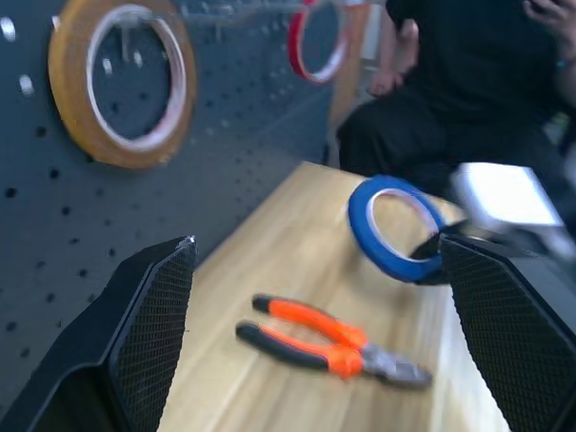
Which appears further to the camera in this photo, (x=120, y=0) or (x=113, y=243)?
(x=113, y=243)

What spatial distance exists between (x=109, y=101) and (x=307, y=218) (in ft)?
0.904

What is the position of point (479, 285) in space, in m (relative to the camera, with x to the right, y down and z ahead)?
(0.043, 0.016, 0.084)

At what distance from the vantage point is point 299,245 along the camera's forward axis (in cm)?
40.3

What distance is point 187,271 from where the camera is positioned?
0.095 meters

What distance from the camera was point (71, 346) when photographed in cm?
6.0

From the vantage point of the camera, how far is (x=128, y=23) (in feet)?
0.639

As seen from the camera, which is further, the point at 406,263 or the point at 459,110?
the point at 459,110

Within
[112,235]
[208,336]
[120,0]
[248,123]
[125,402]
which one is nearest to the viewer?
[125,402]

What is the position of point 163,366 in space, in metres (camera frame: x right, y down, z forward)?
(-0.026, 0.031, 0.077)

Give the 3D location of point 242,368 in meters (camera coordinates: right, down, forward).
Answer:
(-0.034, 0.115, 0.283)

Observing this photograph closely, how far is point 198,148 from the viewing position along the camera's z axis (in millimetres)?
304

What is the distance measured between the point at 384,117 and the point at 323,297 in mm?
688

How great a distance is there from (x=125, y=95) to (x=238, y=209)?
21.0 cm

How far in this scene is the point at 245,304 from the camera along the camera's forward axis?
13.06 inches

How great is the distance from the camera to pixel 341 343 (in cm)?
30.0

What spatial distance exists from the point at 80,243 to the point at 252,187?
0.225m

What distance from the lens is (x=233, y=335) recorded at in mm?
306

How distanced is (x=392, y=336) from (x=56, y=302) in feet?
0.825

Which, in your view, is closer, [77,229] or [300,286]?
[77,229]

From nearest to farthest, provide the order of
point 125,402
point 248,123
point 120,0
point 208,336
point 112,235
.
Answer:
point 125,402, point 120,0, point 112,235, point 208,336, point 248,123

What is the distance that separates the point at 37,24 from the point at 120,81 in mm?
50

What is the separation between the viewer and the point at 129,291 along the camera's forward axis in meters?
0.070
